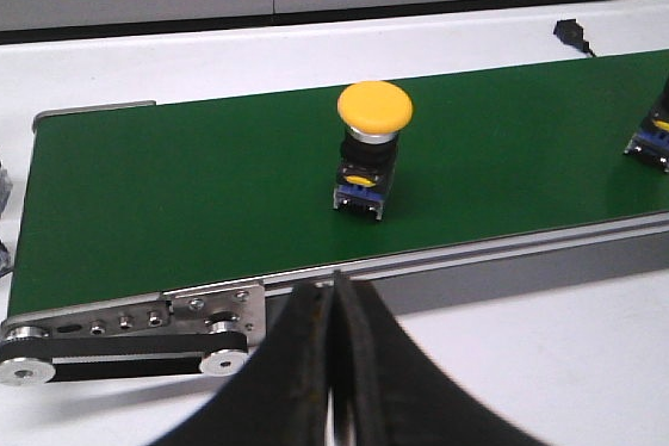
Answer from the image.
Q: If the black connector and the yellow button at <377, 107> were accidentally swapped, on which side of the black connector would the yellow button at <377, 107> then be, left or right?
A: right
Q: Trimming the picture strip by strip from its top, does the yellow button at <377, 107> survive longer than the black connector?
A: yes
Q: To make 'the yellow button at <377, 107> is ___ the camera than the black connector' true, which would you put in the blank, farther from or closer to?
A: closer to
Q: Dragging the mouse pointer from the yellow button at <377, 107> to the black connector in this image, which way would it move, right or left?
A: right
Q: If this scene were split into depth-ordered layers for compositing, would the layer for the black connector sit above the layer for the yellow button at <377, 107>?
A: no
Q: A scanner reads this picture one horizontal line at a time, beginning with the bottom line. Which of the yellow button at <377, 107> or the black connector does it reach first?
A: the yellow button
